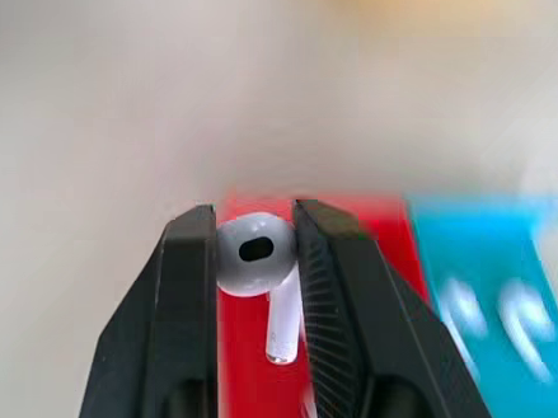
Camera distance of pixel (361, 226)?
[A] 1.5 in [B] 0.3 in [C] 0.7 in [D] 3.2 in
[D]
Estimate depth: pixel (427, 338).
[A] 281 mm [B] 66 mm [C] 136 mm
[B]
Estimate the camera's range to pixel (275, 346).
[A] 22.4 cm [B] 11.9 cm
[B]
